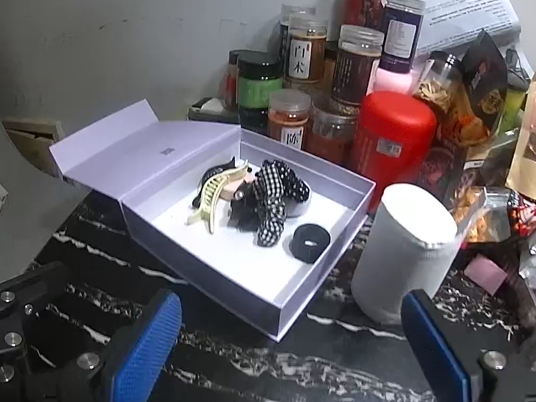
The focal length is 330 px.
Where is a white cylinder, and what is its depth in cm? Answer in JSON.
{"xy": [405, 256], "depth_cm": 25.4}
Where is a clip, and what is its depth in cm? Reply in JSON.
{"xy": [217, 194], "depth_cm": 41.3}
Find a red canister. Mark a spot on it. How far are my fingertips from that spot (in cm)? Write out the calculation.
Where the fingertips would meet: pixel (292, 293), depth ≈ 12.9 cm
Red canister: pixel (394, 140), depth ≈ 36.8 cm
Ahead = object depth - fingertip depth = 36.8 - 12.9 = 23.9 cm
Right of the fingertips ≈ 12.4 cm
Down from the fingertips ≈ -11.2 cm
Total distance = √(ahead² + right² + down²) = √(23.9² + 12.4² + (-11.2)²) = 29.2 cm
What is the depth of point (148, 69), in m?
0.63
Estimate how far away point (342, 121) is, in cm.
43.6
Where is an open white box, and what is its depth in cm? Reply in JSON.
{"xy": [293, 304], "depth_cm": 29.5}
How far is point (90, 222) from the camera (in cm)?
38.5
